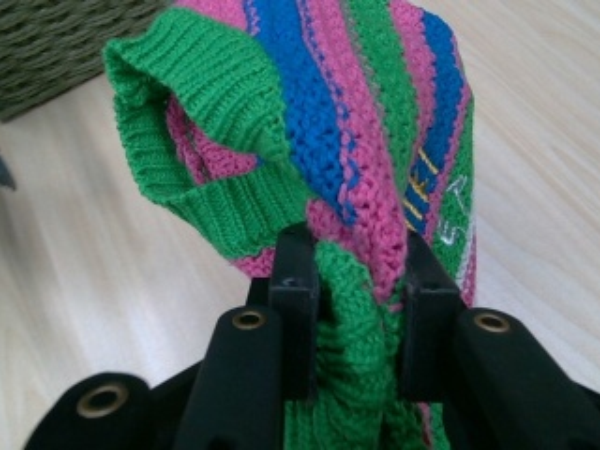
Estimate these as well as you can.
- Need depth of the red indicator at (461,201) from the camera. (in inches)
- I can't spot any red indicator.
- Can you see the knit? (Y/N)
- Y
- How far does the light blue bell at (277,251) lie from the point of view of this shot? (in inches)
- This photo doesn't show any light blue bell.
